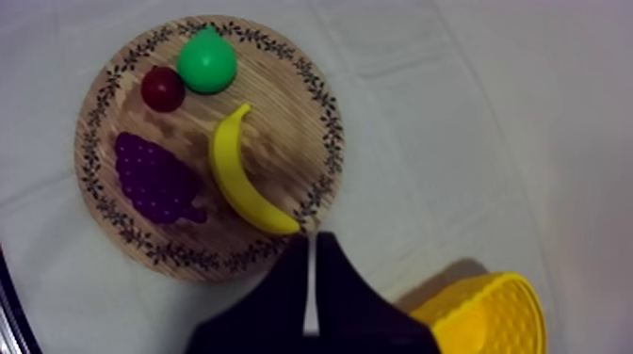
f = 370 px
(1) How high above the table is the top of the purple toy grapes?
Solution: Roughly 4.9 centimeters.
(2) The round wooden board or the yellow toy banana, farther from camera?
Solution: The round wooden board.
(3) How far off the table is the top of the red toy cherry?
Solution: Roughly 4.1 centimeters.
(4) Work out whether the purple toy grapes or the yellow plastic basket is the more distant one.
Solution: The yellow plastic basket.
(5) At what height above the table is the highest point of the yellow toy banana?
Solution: Roughly 3.6 centimeters.
